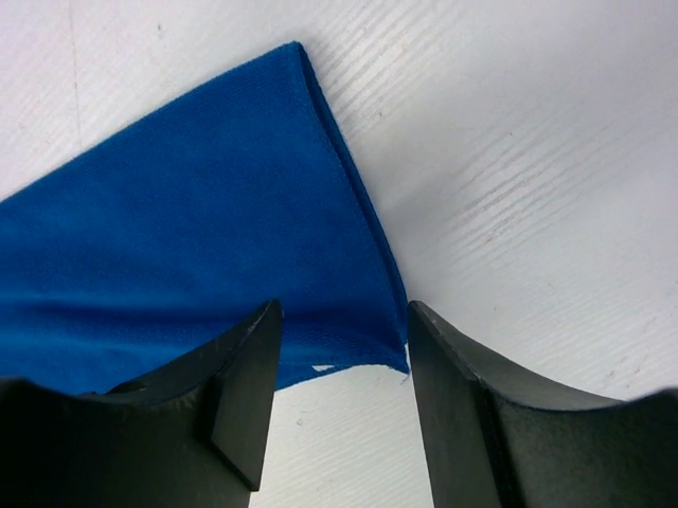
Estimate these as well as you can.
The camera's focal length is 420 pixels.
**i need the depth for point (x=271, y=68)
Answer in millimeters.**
165 mm

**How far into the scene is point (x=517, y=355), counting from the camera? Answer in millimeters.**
198 mm

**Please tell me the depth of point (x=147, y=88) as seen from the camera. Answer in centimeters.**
17.9 cm

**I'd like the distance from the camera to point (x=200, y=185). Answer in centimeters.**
19.0 cm

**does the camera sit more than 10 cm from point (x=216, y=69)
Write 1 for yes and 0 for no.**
1

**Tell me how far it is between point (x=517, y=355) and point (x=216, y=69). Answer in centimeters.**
18.6 cm

